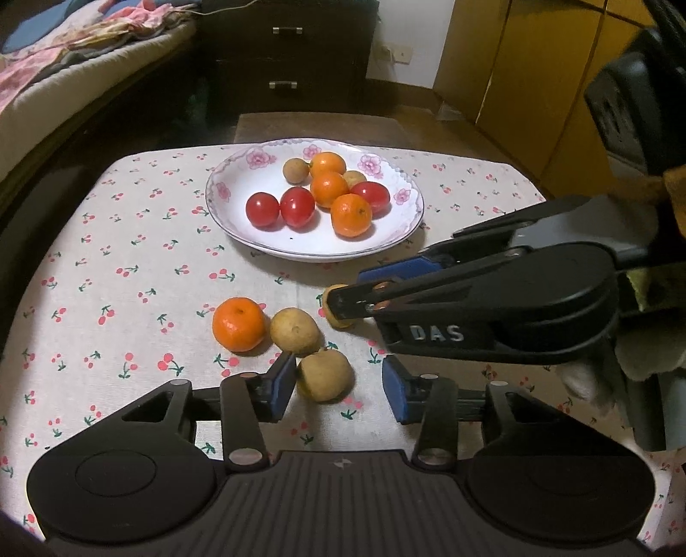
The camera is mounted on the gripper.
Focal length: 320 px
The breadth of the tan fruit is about 1 inch.
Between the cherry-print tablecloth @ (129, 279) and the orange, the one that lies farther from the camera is the cherry-print tablecloth.
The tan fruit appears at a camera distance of 6 inches.
